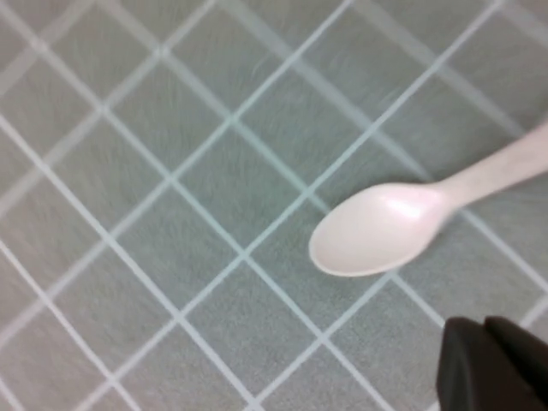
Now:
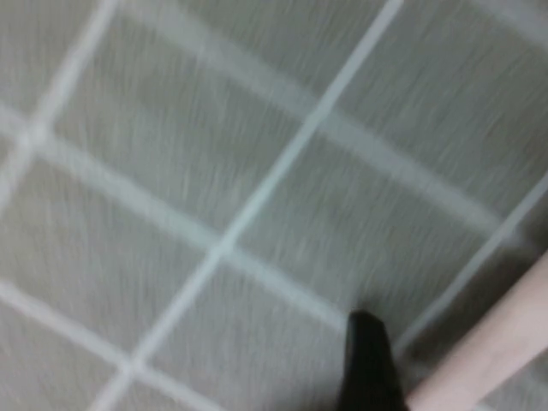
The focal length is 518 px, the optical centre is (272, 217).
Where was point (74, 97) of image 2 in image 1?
[319, 46]
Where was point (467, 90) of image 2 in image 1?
[519, 71]
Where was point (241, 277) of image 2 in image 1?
[381, 150]
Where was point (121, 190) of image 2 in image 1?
[329, 93]
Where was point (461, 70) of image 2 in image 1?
[516, 62]
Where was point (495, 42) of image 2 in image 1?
[534, 52]
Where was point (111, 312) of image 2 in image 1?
[305, 157]
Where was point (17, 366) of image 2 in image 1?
[243, 179]
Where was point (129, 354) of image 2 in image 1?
[308, 183]
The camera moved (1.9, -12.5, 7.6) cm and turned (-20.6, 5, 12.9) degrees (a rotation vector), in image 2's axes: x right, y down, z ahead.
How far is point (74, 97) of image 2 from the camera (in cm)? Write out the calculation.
Match in image 1: (319, 46)
Lens distortion: small
Without the rotation = (319, 46) rotated by (20.6, -5, -12.9) degrees = (207, -201)
Parallax in y = -201 - 97 = -298 px
Pixels from centre = -201 - 217 = -418 px
Depth = (focal length * move down - pixels from centre * move ahead) / parallax = (518 * (-12.5) - (-418) * 7.6) / (-298) = (-6475 - (-3176.8)) / (-298) = -3298.2 / (-298) = 11.1 cm
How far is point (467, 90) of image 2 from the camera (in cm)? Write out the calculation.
Match in image 1: (519, 71)
Lens distortion: small
Without the rotation = (519, 71) rotated by (20.6, -5, -12.9) degrees = (443, -212)
Parallax in y = -212 - 90 = -302 px
Pixels from centre = -212 - 217 = -429 px
Depth = (focal length * move down - pixels from centre * move ahead) / parallax = (518 * (-12.5) - (-429) * 7.6) / (-302) = (-6475 - (-3260.4)) / (-302) = -3214.6 / (-302) = 10.6 cm
